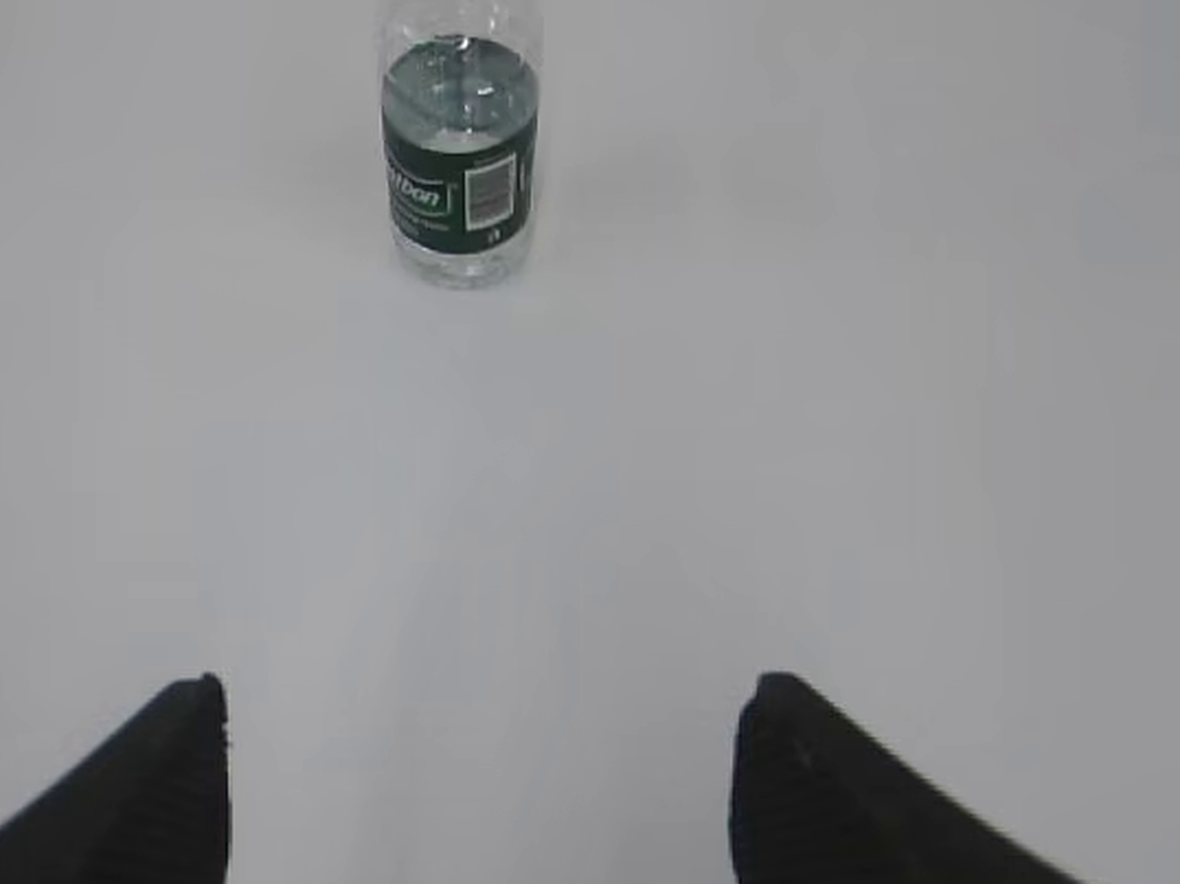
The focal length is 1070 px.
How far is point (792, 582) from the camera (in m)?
0.377
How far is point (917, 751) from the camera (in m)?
0.346
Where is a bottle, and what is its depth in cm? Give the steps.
Pixel: (463, 159)
Endpoints: (382, 143), (536, 143)
Apparent span = 536 - 382 = 154 px
True span ≈ 5.6 cm
Depth = focal length * true span / apparent span = 1070 * 5.6 / 154 = 38.9 cm
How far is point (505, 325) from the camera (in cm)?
43.8
